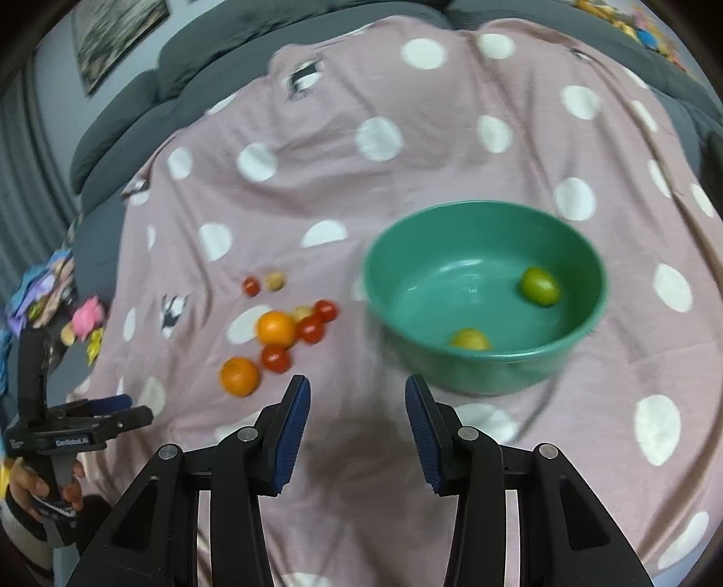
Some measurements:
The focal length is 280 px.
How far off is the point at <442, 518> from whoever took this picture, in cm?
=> Approx. 13.3 cm.
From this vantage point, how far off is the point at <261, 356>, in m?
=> Approx. 0.266 m.
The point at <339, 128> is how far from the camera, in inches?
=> Approx. 14.1 in.
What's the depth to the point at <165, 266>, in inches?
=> Approx. 16.2 in.
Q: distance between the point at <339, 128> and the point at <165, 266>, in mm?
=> Approx. 381 mm.
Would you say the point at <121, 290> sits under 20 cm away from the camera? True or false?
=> False.
